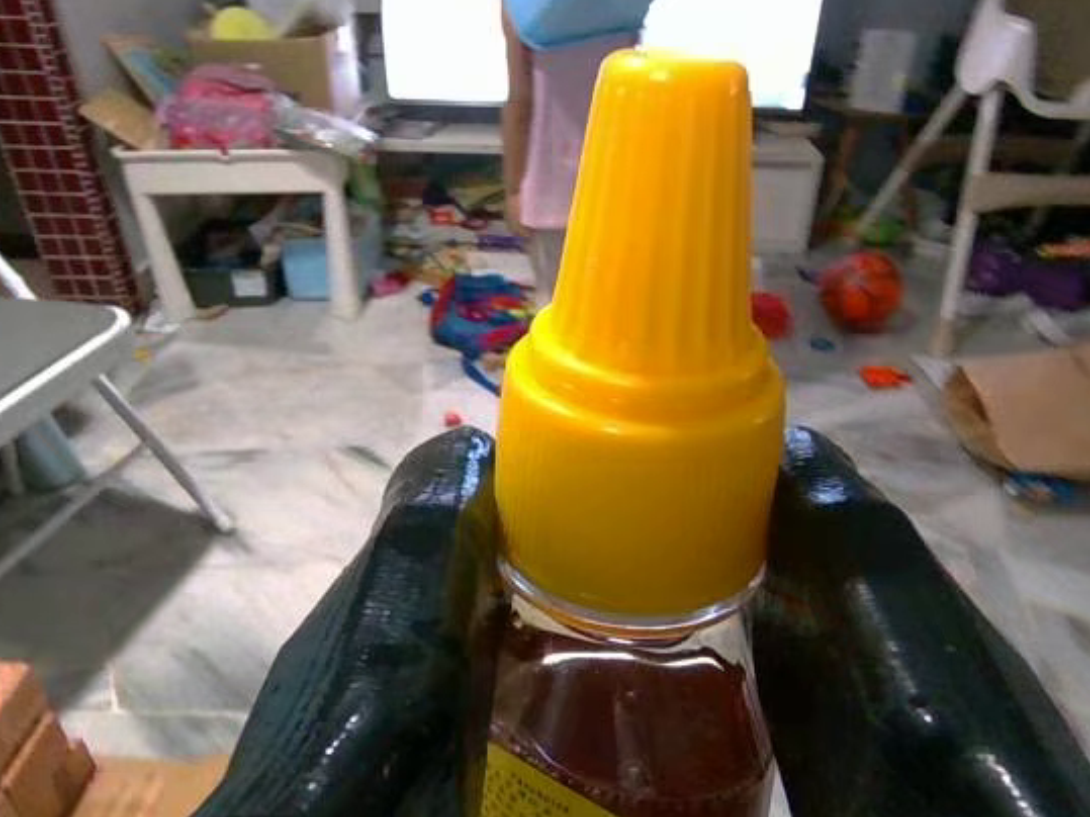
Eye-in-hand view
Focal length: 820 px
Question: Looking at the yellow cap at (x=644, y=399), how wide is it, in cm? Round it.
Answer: Approx. 2 centimeters.

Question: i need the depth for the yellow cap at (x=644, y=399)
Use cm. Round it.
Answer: Approx. 6 centimeters.

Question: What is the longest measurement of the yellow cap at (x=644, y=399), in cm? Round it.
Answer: Approx. 5 centimeters.

